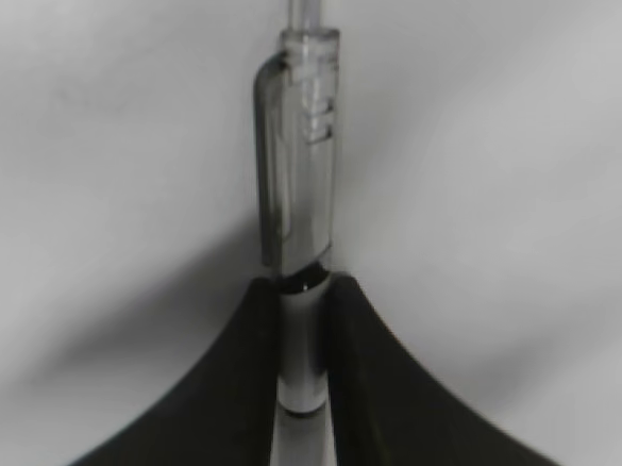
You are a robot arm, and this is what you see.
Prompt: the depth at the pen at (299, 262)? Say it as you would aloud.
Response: Four inches

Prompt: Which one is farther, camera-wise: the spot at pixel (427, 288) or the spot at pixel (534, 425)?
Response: The spot at pixel (534, 425)

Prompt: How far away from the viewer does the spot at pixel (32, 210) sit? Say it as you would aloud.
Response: Four inches

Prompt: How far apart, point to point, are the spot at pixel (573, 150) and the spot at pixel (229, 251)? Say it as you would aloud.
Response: Three inches

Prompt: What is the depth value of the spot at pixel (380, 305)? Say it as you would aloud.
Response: Five inches

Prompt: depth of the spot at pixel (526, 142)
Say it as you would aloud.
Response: Four inches

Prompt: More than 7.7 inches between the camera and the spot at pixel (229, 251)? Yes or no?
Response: No

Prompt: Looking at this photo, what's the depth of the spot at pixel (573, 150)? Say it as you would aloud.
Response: Four inches

